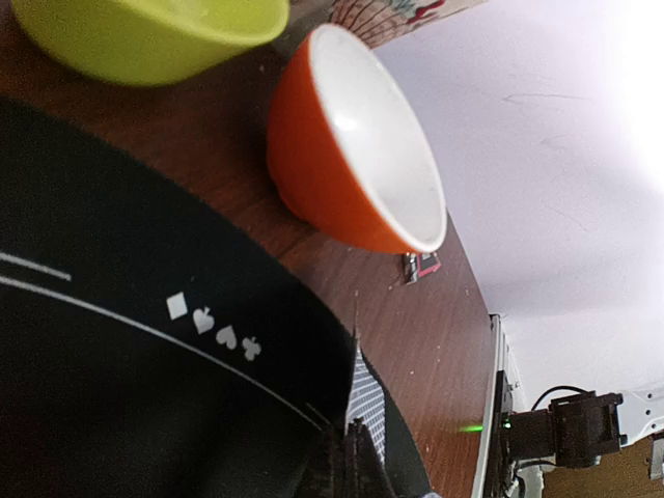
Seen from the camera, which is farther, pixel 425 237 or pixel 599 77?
pixel 599 77

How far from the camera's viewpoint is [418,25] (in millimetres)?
184

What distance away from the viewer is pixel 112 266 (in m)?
0.087

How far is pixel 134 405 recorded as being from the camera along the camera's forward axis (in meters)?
0.080

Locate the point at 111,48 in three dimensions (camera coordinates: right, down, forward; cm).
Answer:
(-6.2, -5.7, 6.8)

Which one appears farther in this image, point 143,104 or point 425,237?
point 425,237

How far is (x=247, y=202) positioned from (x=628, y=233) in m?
0.524

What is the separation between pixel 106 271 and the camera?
0.085 m

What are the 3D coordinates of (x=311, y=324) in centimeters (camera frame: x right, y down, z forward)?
(-1.3, 2.8, 15.3)

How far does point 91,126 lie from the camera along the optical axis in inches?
3.51

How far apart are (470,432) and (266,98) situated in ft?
1.085

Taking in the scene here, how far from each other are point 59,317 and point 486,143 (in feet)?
1.545

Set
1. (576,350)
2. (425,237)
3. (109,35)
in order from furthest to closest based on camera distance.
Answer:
(576,350) > (425,237) > (109,35)

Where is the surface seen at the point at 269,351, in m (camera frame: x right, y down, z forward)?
(-0.028, 0.035, 0.128)

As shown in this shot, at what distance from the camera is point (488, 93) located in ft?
1.286

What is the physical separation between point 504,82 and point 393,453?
1.423ft

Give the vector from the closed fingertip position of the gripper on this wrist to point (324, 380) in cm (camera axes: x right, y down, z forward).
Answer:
(-0.9, 0.1, 5.5)

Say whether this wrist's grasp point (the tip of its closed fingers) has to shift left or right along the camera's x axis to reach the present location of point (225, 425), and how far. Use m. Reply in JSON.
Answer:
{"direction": "left", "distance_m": 0.039}

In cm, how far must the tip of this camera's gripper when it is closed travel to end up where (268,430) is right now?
3.7

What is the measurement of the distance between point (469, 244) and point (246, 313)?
42.5 centimetres

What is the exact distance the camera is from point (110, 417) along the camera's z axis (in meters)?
0.073

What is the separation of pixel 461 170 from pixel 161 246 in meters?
0.422

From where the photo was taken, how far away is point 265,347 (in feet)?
0.417

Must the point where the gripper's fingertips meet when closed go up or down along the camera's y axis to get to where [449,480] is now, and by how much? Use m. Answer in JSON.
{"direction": "down", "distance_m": 0.126}

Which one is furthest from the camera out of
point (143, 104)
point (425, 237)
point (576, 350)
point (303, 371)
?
point (576, 350)

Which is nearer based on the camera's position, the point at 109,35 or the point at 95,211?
the point at 109,35

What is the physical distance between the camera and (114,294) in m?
0.085
